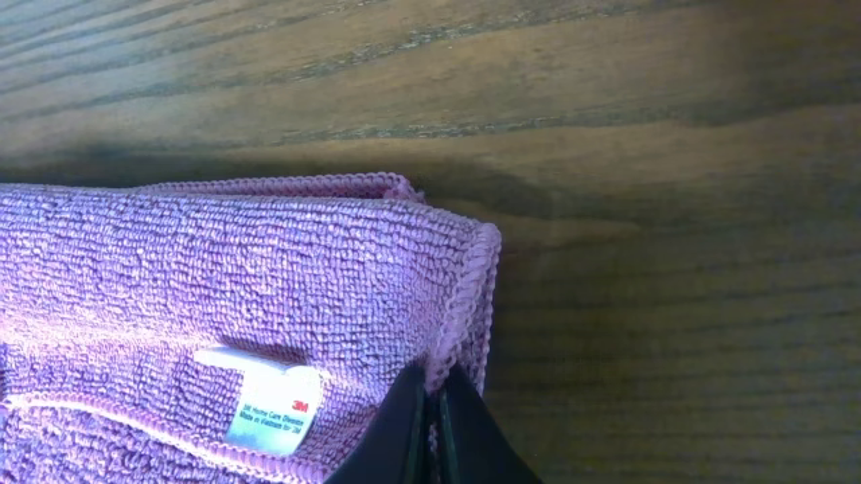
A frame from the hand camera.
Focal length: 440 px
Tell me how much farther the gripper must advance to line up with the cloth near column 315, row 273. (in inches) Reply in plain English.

Measured along the approach axis, the fingertips are short of the cloth near column 315, row 273 by 0.6in.

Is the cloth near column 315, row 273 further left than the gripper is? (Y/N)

Y

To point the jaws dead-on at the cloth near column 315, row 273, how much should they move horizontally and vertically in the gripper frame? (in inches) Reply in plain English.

In the gripper's frame, pointing the fingers straight at the cloth near column 315, row 273 calls for a shift of 1.0in to the left and 0.9in up.

